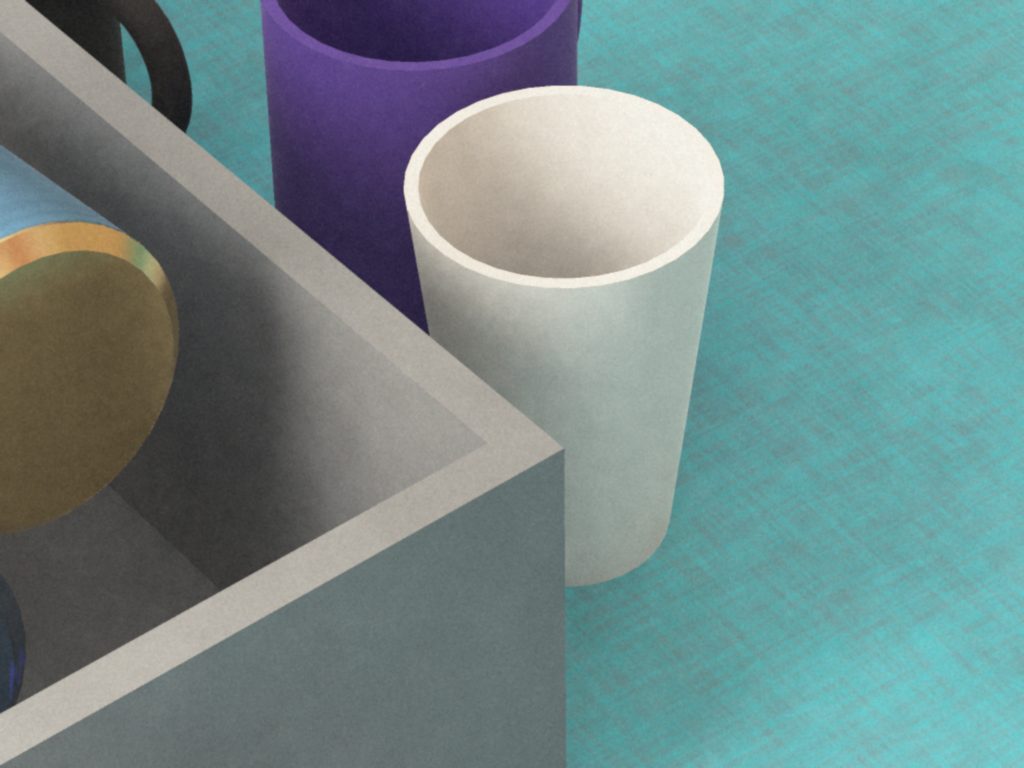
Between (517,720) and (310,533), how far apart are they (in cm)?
7.3

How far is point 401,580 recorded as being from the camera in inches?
28.46

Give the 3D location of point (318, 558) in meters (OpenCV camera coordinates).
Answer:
(-0.036, 0.032, 0.713)

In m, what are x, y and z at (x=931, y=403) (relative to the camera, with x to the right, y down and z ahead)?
(0.100, 0.005, 0.920)

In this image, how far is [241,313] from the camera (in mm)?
798

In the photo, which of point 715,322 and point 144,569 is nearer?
point 144,569

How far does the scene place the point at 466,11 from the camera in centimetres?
92.2

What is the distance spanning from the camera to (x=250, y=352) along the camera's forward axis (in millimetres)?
803

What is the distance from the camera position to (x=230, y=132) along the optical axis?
39.38 inches

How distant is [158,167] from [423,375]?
86 millimetres

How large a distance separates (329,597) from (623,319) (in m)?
0.128

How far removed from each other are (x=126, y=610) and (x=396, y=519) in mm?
163

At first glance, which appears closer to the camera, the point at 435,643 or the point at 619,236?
the point at 435,643

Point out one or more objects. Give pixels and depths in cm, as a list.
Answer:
- cup (585, 335): 81.4 cm

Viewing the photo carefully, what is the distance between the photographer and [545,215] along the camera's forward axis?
86.9cm

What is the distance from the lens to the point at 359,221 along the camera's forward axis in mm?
882

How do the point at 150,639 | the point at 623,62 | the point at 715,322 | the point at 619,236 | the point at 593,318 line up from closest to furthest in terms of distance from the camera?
the point at 150,639 → the point at 593,318 → the point at 619,236 → the point at 715,322 → the point at 623,62

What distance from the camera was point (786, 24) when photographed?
103.1 cm
